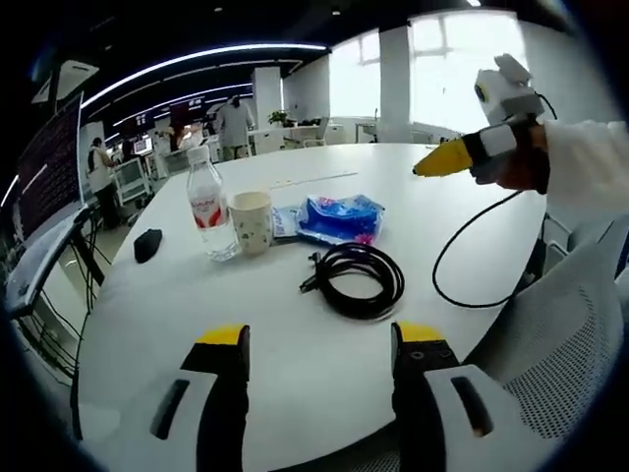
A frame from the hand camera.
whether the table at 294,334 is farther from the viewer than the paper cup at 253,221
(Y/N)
N
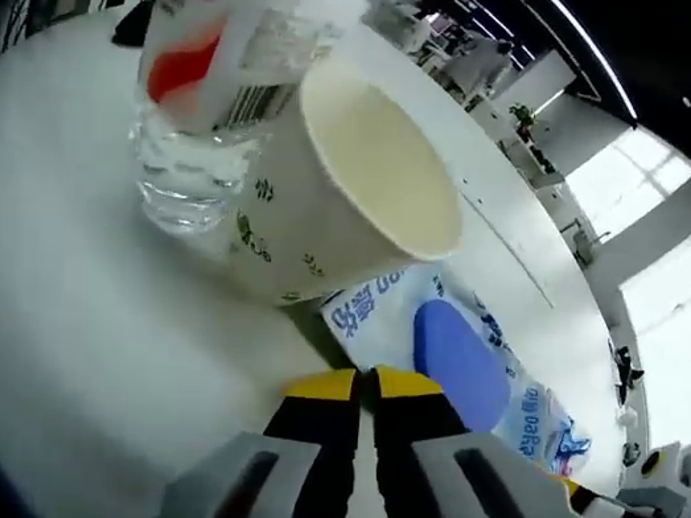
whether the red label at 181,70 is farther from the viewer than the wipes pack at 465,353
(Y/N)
N
